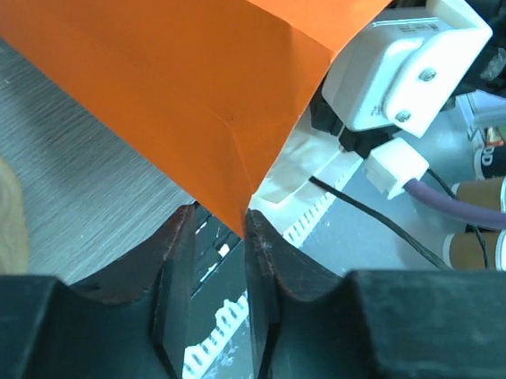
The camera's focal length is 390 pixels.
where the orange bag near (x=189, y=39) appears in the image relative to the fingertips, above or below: above
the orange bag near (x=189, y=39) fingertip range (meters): 0.06
